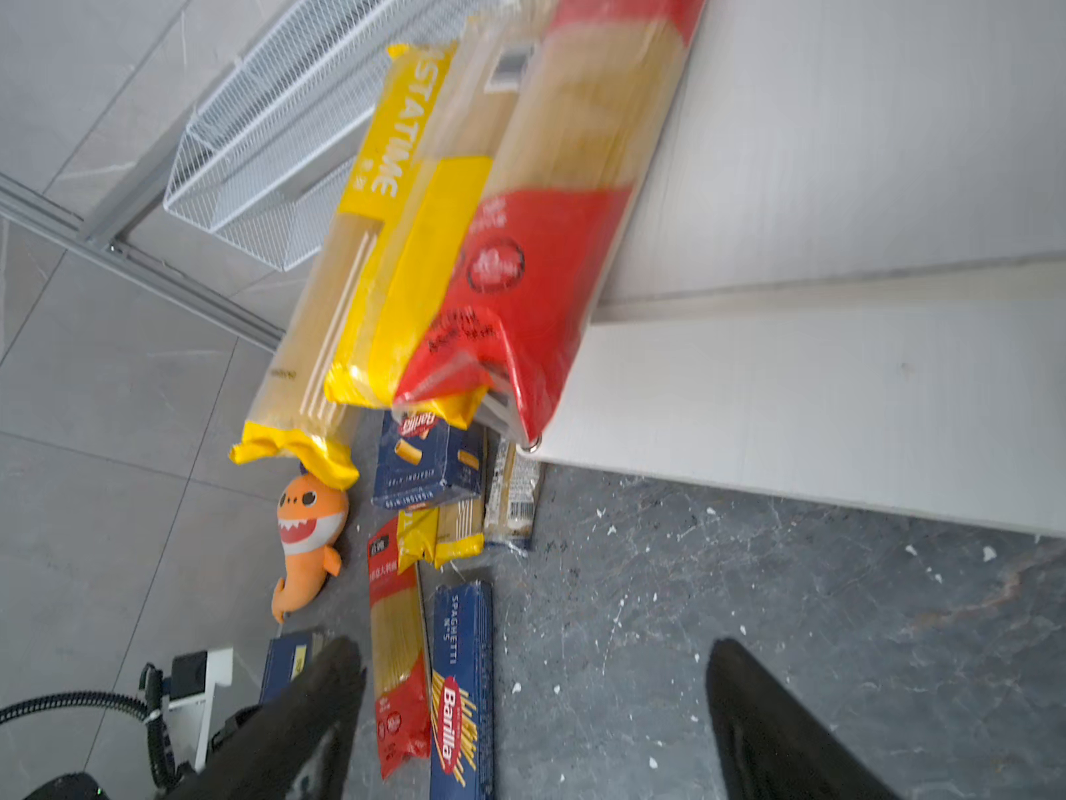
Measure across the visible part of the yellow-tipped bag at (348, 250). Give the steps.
Actual size: about 28.6 cm
Edge pixels: (296, 457), (400, 46)
Size in the image = sqrt((400 - 296)^2 + (457 - 46)^2) = 424 px
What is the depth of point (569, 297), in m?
0.16
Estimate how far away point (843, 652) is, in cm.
37.4
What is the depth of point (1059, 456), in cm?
30.4
